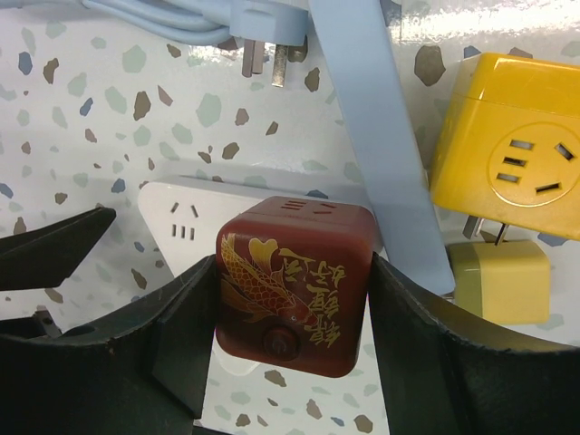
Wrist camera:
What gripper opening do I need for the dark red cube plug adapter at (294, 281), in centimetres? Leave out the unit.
5.4
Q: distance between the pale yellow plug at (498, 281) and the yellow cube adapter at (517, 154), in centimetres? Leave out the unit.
7.9
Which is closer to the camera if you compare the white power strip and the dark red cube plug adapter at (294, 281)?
dark red cube plug adapter
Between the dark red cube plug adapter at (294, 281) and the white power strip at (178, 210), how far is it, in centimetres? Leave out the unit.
12.4
